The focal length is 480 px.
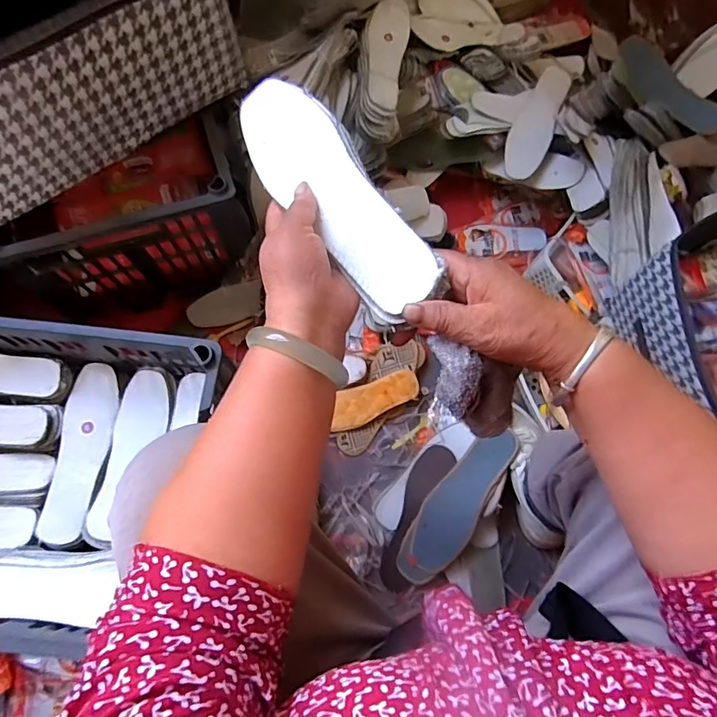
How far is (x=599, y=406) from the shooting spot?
30.6 centimetres

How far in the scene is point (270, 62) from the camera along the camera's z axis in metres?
0.766

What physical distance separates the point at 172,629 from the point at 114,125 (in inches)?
23.22

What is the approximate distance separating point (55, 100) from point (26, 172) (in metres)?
0.103

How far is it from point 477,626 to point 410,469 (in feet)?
1.691

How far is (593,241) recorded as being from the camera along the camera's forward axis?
0.802 metres

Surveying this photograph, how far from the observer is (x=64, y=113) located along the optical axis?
542 millimetres

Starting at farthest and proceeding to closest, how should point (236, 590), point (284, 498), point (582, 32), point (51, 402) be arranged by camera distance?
point (582, 32), point (51, 402), point (284, 498), point (236, 590)

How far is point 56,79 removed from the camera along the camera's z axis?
51.0 cm

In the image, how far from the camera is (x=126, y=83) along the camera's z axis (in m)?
0.558

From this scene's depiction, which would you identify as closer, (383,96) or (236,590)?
(236,590)

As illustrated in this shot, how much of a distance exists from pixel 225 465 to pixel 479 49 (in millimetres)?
903

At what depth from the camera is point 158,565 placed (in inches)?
10.45

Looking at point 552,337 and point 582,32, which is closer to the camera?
point 552,337

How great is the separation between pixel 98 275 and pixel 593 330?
721 millimetres

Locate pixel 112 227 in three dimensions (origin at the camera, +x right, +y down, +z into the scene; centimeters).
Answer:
(-33.1, -17.7, 64.6)

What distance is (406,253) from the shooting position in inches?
13.28

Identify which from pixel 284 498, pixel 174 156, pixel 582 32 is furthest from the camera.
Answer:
pixel 582 32

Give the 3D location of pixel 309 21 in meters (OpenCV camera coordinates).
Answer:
(-0.083, -0.570, 0.812)

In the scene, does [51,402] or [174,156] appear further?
[174,156]

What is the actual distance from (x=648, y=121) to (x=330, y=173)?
76.1 centimetres

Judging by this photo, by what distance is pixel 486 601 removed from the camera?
746 mm

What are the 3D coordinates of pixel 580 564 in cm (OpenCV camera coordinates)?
(19.3, 17.9, 41.8)
